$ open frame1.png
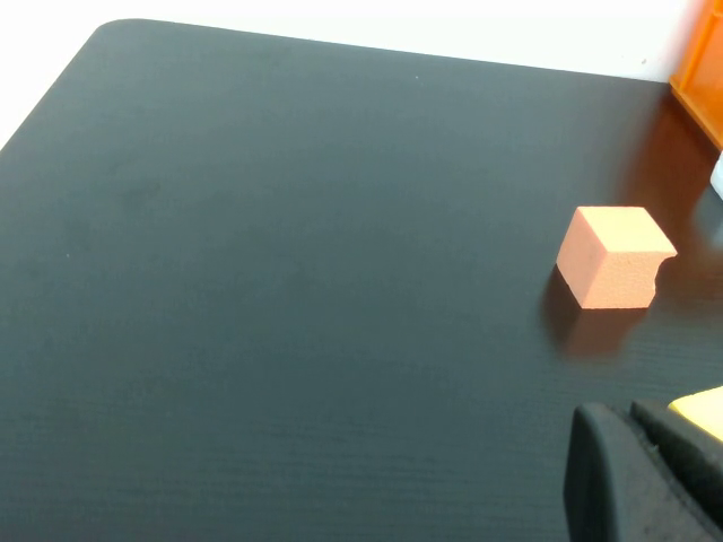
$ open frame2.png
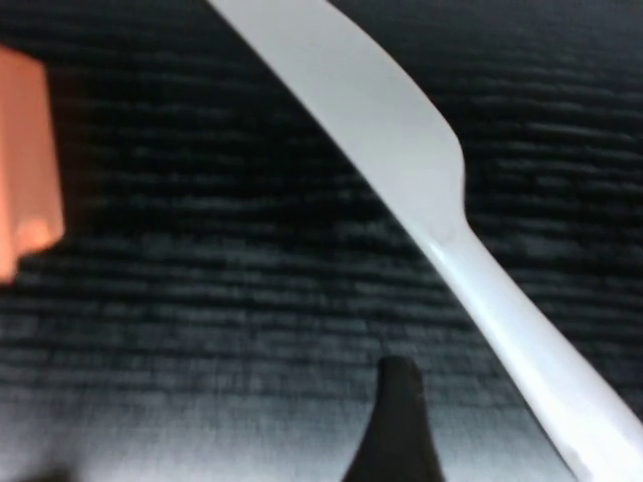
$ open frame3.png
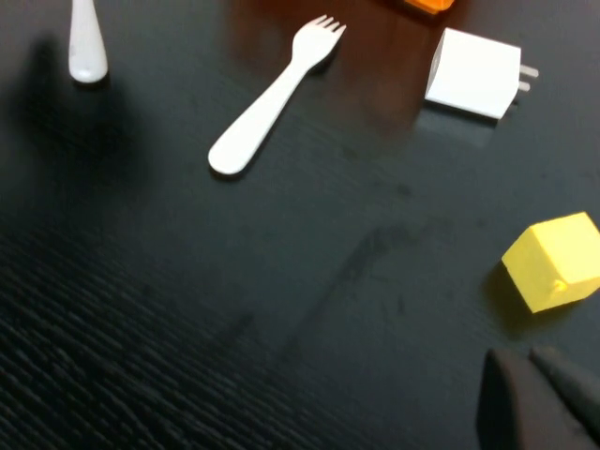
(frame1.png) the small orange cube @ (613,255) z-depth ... 12.8 inches
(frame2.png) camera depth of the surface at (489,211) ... 6.4 inches
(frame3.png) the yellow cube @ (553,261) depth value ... 11.4 inches
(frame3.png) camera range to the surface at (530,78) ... 16.3 inches
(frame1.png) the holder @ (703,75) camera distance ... 21.0 inches
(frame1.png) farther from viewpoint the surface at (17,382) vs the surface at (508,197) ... the surface at (508,197)
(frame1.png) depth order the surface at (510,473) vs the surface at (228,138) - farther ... the surface at (228,138)
